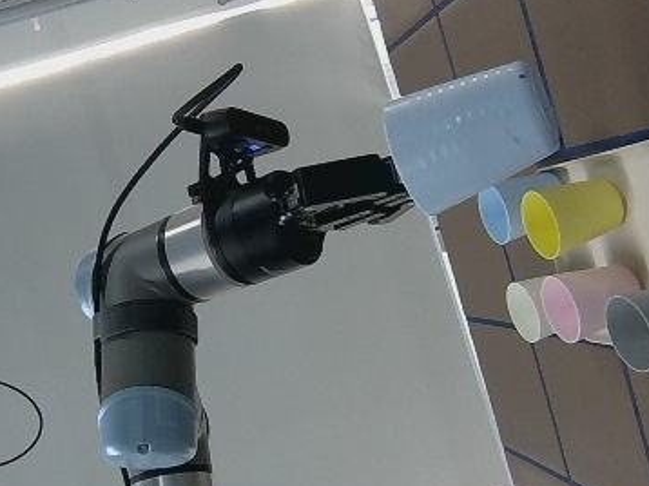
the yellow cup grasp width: 0.065 m
